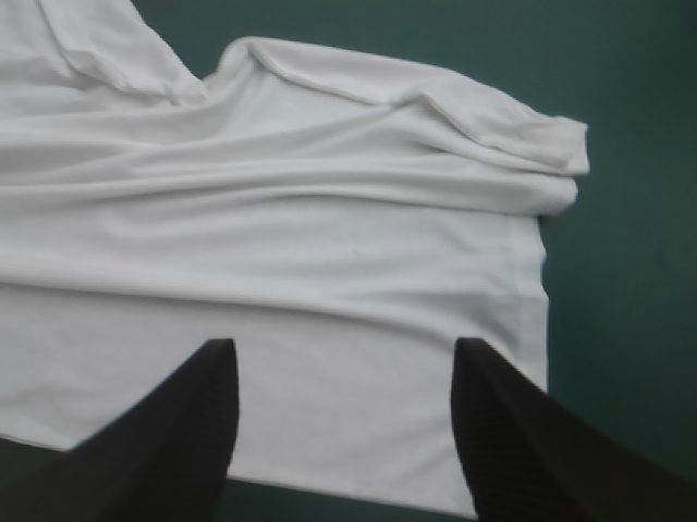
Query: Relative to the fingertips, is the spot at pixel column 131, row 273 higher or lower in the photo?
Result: The spot at pixel column 131, row 273 is higher in the photo.
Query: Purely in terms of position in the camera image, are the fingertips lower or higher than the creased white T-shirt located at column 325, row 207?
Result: The fingertips are lower in the camera image.
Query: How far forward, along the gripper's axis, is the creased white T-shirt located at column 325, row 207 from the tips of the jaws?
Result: Close to 27.8 centimeters.
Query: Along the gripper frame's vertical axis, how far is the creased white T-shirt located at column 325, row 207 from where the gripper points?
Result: Go 5.0 centimeters down.
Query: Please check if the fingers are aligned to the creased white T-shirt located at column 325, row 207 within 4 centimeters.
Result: no
